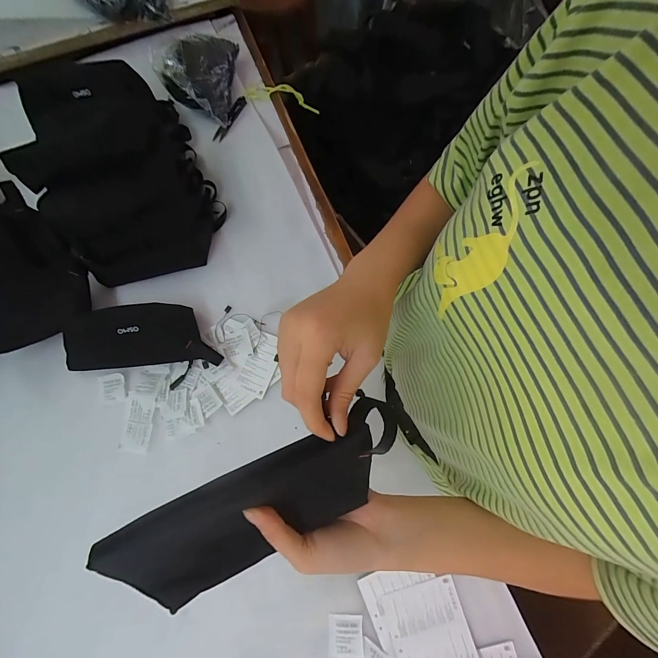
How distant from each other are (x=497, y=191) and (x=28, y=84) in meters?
0.681

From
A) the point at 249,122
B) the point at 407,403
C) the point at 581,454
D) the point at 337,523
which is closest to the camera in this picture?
the point at 581,454

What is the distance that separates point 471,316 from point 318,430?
12.8 cm

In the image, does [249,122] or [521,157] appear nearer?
[521,157]

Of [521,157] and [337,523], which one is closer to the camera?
[521,157]

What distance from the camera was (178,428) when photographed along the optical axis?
441 mm

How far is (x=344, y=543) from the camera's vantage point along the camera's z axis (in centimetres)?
24.2

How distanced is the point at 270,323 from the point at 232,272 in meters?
0.106

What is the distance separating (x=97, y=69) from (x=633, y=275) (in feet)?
2.261

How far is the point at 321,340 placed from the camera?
205 mm

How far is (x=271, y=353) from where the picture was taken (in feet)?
1.543

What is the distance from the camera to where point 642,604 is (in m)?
0.222

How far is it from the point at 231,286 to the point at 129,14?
0.525 metres

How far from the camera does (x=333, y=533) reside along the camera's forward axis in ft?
0.807

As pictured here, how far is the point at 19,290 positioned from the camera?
417mm

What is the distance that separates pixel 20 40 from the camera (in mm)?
561

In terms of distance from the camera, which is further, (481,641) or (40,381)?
(40,381)

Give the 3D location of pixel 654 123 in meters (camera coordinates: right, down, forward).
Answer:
(0.142, -0.090, 0.142)

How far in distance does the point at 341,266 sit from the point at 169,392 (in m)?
0.307

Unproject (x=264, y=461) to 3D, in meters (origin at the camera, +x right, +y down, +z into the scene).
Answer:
(-0.045, 0.092, 0.225)

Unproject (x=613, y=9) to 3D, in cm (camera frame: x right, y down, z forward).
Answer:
(13.2, -14.8, 15.0)

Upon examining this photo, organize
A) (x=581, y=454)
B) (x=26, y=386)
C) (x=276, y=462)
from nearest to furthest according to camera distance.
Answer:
(x=581, y=454) → (x=276, y=462) → (x=26, y=386)

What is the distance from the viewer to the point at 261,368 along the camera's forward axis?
465mm
